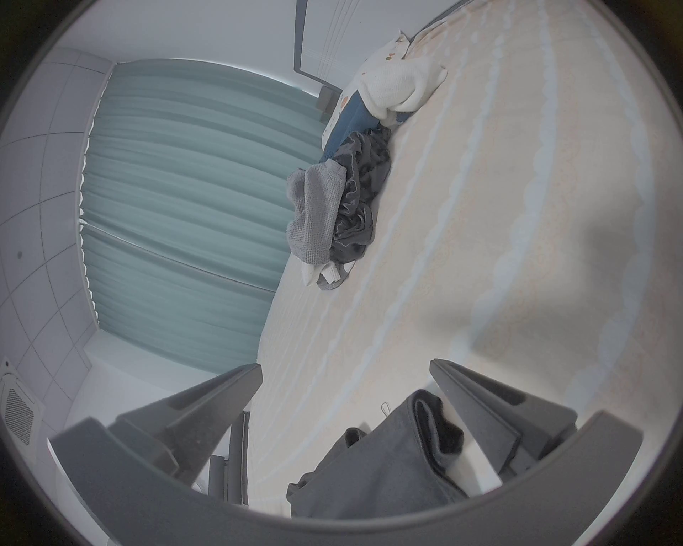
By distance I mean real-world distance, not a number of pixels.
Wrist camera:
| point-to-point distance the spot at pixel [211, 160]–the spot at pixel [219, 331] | 1723 mm. |
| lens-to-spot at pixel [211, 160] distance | 1102 mm. |
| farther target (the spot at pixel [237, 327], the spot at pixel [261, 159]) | The spot at pixel [237, 327]. |
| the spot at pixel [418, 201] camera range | 196 mm. |
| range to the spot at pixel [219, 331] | 1802 mm. |
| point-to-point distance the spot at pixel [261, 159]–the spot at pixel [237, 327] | 1680 mm. |
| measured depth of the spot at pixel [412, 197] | 207 mm. |
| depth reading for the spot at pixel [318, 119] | 1170 mm. |
